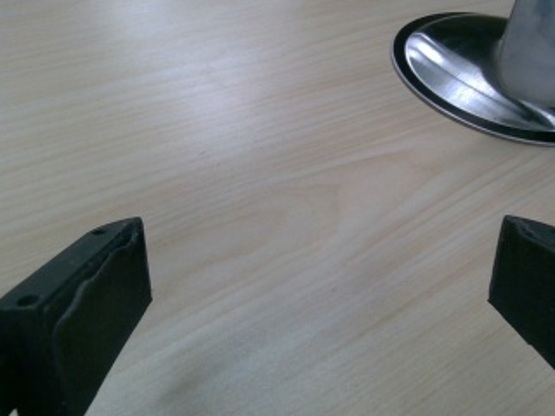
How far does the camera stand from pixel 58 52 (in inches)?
9.34

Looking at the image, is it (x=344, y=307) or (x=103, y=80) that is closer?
(x=344, y=307)

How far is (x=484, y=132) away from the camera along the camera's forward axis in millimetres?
209

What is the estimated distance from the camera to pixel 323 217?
0.17 m

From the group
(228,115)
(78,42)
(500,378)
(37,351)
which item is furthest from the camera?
(78,42)

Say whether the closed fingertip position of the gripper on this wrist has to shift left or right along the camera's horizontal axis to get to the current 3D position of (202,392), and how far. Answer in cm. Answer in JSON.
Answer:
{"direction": "left", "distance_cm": 3.7}

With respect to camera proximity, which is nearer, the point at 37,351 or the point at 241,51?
the point at 37,351

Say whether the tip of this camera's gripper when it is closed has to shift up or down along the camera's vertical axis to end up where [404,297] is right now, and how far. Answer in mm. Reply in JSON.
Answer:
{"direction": "down", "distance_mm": 28}

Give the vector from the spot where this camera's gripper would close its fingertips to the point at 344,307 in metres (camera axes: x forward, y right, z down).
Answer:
(0.032, 0.015, 0.031)

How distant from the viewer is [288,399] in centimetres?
12.6

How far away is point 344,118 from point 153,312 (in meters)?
0.14

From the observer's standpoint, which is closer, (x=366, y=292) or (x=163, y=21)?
(x=366, y=292)

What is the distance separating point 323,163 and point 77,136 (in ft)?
0.42

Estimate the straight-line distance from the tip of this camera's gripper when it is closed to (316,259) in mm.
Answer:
47

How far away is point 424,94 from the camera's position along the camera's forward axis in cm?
22.4

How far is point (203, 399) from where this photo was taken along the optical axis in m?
0.12

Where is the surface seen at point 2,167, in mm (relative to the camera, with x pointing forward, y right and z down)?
(180, -131, -19)

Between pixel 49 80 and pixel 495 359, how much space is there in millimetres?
264

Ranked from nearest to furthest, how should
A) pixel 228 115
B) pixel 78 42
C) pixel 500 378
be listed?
pixel 500 378 < pixel 228 115 < pixel 78 42

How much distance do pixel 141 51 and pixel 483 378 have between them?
25.3cm

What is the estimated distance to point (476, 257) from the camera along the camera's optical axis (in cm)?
16.1

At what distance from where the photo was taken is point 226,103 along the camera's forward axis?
215 mm

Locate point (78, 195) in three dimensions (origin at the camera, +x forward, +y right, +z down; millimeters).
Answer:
(173, -91, -6)

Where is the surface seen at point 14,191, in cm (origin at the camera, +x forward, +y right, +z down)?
(17.2, -12.0, -0.8)

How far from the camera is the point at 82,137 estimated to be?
19.4cm

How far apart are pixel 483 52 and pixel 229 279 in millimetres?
223

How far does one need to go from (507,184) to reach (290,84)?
0.13 meters
